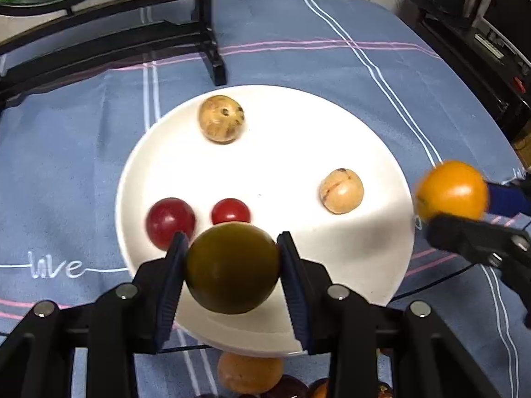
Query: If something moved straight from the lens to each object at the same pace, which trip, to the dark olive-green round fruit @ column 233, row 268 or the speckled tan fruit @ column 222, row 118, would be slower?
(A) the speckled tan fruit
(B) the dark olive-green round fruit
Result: A
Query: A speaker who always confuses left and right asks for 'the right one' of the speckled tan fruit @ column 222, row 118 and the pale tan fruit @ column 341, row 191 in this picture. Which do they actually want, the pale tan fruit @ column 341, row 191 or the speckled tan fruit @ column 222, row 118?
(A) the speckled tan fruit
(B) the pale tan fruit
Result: A
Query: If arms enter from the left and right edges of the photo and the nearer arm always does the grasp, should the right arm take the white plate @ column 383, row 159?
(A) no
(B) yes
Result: B
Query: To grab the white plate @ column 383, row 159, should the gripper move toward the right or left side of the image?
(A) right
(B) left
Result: A
